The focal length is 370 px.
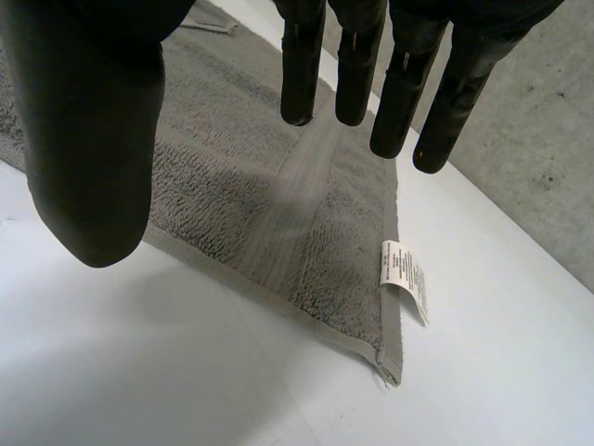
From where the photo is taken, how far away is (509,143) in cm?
55.8

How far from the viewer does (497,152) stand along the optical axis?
569mm

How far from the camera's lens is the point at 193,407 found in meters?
0.120

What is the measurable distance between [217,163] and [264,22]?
1.576ft

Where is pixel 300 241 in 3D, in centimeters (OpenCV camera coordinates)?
(0.4, 1.2, 20.9)

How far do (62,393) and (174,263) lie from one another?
0.198ft

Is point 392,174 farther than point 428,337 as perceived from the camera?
Yes

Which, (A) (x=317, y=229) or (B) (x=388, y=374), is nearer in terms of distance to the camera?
(B) (x=388, y=374)

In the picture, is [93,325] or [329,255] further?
[329,255]

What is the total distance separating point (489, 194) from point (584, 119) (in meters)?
0.155

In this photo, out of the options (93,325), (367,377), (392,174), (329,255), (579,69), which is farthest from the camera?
(579,69)

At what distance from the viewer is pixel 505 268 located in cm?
37.3

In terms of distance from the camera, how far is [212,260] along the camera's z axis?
0.541 feet

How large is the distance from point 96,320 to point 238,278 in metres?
0.061

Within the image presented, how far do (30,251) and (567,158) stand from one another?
0.625 m

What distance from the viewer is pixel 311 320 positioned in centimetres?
17.0

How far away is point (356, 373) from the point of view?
164 mm

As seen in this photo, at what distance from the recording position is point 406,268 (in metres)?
0.239

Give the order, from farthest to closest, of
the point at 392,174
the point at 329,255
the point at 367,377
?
the point at 392,174, the point at 329,255, the point at 367,377

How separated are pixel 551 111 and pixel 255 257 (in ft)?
1.783

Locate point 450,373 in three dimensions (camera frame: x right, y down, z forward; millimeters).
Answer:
(87, 85, 201)

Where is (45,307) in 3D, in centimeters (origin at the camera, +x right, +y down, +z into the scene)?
(-8.0, 2.8, 11.8)

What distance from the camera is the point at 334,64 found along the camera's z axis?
2.179ft
